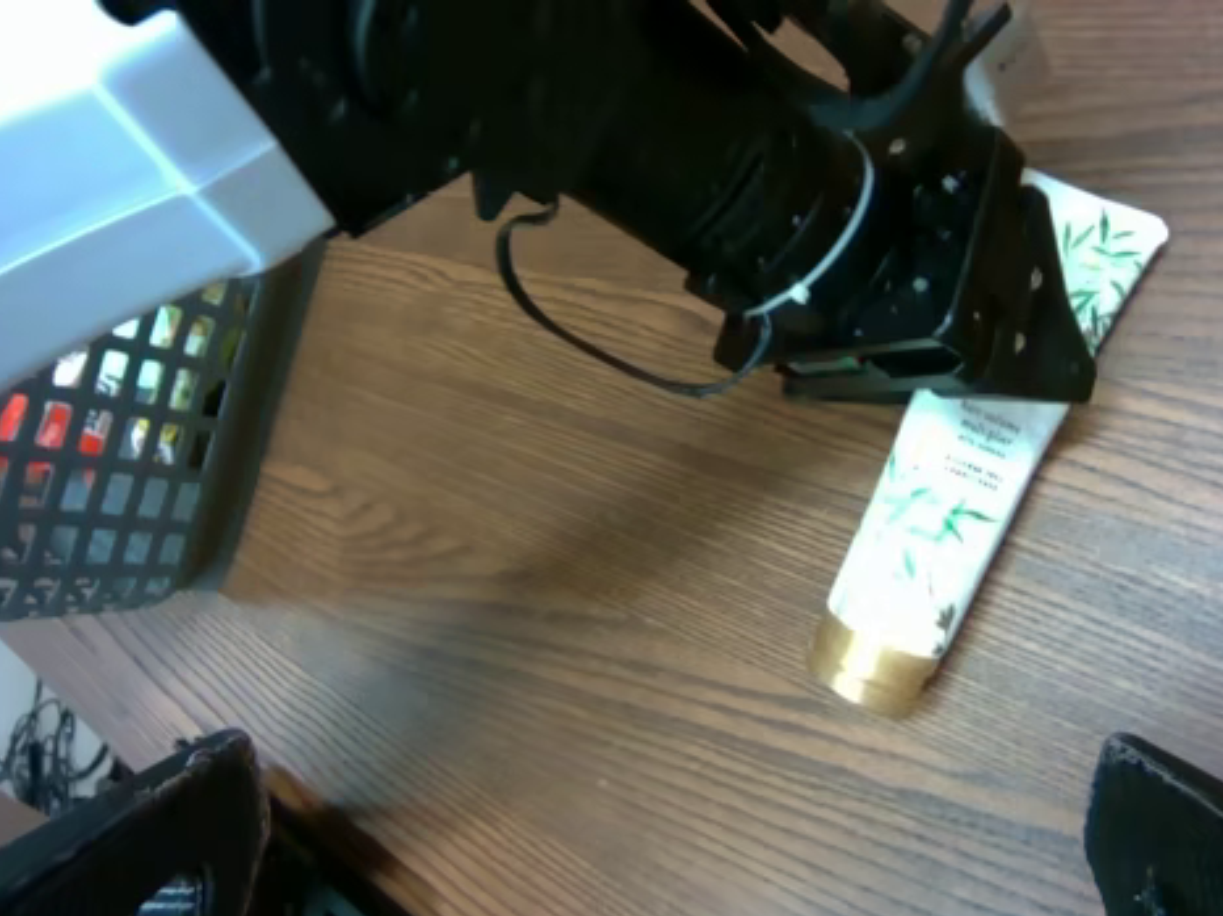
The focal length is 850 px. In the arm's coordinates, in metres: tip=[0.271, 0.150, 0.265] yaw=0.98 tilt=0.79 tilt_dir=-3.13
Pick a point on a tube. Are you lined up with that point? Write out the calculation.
Tube: at (956, 513)
Where the gripper would land if lowered vertically: (1029, 680)
Gap right in the image: about -0.018 m
Gap up in the image: about 0.063 m
Image right, in the arm's axes = (cos(yaw), sin(yaw)) = (cos(0.98), sin(0.98)) = (0.557, 0.830)
Image up, in the arm's axes = (-sin(yaw), cos(yaw)) = (-0.830, 0.557)
Move = gap right * image right + gap up * image up = -0.018 * (0.557, 0.830) + 0.063 * (-0.830, 0.557) = (-0.062, 0.020) m
Target = tip + move = (0.271, 0.150) + (-0.062, 0.020) = (0.209, 0.170) m
Distance to move = sqrt((-0.062)^2 + 0.020^2) = 0.065 m
Lined up (within 0.02 m)? 0.065 >= 0.02, so no
